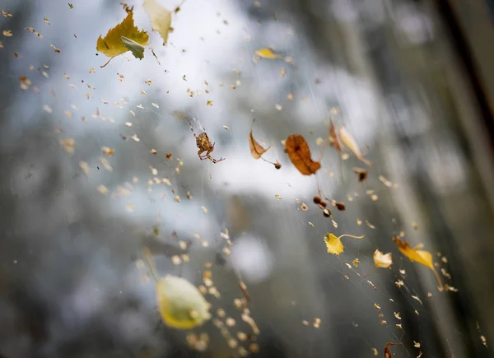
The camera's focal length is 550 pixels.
The brown leaf near (300, 155) measures 0.013 m across.
To fit around the spider, the fingers should spread 0.010 m.
Judging from the image, the yellow autumn leaf near (179, 299) is about 0.046 m long.
